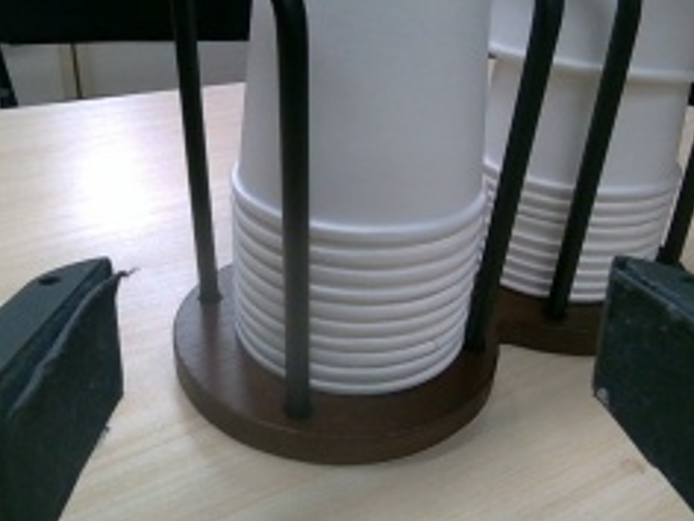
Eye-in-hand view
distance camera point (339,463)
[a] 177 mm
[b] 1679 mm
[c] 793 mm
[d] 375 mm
a
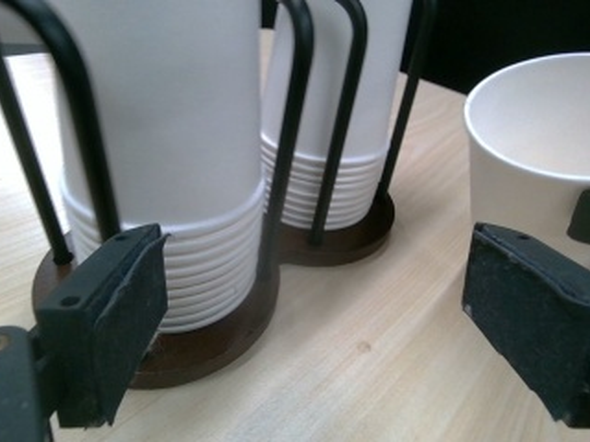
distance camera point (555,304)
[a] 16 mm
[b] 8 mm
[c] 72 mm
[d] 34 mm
c
